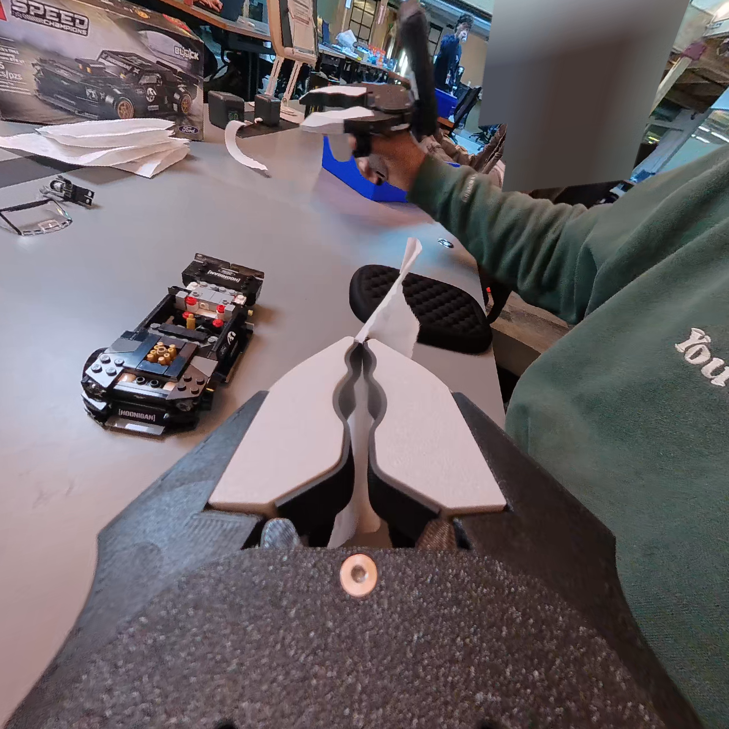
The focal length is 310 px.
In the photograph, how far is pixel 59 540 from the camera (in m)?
0.149

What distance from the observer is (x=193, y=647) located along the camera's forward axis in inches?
1.62

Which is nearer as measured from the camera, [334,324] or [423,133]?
[334,324]

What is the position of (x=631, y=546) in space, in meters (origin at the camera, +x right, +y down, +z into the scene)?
(0.159, 0.109, 0.183)

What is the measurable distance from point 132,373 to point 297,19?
4.055 feet

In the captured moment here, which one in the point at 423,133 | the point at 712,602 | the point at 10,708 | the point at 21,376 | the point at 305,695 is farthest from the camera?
the point at 423,133

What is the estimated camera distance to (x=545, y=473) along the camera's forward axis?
71 millimetres

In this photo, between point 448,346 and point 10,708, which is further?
point 448,346

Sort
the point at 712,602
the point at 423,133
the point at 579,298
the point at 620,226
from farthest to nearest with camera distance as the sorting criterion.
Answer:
1. the point at 423,133
2. the point at 579,298
3. the point at 620,226
4. the point at 712,602

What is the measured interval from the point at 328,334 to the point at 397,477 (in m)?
0.255

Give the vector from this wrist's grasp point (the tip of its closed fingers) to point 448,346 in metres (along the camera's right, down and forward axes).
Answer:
(0.098, -0.011, 0.211)

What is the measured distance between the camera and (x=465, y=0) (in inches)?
179.71

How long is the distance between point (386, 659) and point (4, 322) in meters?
0.318

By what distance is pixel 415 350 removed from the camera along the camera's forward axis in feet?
1.110

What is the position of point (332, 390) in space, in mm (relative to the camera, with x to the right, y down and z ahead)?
(-10, 8, 95)

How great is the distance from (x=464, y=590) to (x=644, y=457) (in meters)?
0.233

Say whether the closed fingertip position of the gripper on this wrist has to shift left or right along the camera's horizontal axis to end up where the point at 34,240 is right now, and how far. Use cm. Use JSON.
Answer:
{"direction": "left", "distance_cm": 29.9}

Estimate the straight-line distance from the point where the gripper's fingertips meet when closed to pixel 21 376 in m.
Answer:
0.225

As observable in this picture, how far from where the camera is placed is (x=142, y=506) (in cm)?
6.2

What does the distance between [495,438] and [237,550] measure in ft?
0.208

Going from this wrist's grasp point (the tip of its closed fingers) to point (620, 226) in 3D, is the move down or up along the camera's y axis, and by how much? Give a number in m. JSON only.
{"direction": "up", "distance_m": 0.139}

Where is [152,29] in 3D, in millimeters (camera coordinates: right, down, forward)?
(-298, -470, 430)

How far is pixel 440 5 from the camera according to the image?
15.386ft

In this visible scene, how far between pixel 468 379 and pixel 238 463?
0.973 feet

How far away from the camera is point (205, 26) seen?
242.7cm

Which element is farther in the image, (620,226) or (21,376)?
(620,226)

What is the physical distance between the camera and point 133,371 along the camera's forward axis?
0.192 metres
